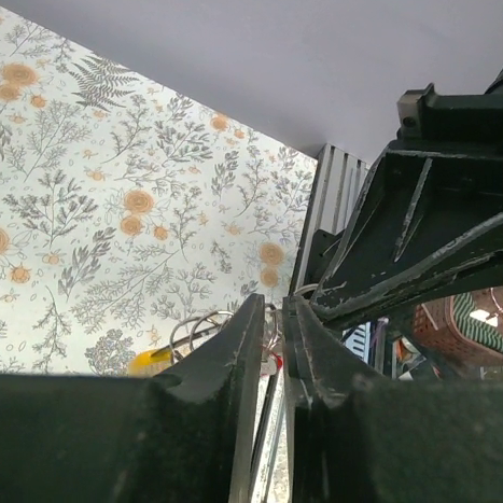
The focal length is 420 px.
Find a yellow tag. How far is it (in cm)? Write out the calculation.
Pixel: (152, 362)
Opposite edges: (128, 367), (170, 359)
Apparent size = sqrt((170 - 128)^2 + (367 - 359)^2) = 43 px
Actual size: about 4.8 cm
Distance from the camera = focal length * actual size / apparent size = 420 * 4.8 / 43 = 46.9 cm
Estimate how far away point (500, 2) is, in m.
0.568
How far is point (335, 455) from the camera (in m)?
0.051
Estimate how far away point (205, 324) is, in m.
0.532
